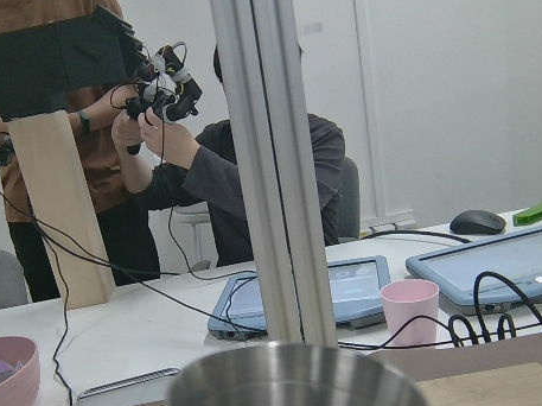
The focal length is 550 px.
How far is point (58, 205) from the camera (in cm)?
109.5
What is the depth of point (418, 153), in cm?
237.5
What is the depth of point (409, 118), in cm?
232.0
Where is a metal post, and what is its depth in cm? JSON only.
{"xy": [268, 158], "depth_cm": 45.1}
